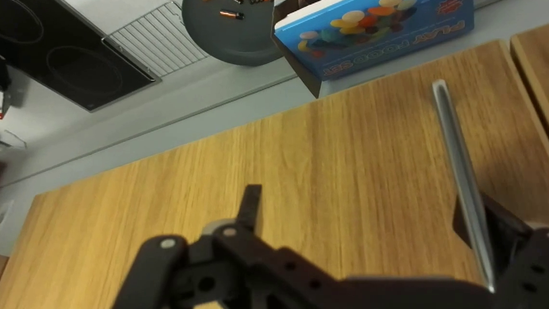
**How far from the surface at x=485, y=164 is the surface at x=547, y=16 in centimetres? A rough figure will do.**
Looks like 57 cm.

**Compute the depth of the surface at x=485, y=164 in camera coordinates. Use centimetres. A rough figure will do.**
Roughly 16 cm from the viewpoint.

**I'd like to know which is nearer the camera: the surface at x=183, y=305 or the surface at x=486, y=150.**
Looks like the surface at x=183, y=305.

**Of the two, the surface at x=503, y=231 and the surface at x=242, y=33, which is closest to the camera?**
Closer: the surface at x=503, y=231

